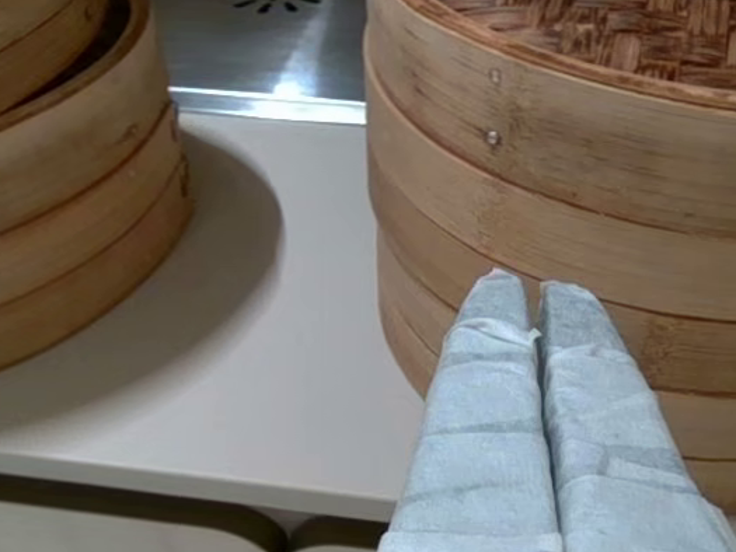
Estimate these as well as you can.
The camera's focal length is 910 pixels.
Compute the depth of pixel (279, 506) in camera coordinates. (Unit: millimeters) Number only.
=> 326
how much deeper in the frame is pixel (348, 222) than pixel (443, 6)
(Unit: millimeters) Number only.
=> 183
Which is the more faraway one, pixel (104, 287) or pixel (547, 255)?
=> pixel (104, 287)
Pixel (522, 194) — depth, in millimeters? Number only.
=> 261
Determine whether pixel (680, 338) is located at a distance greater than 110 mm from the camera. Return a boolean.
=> true
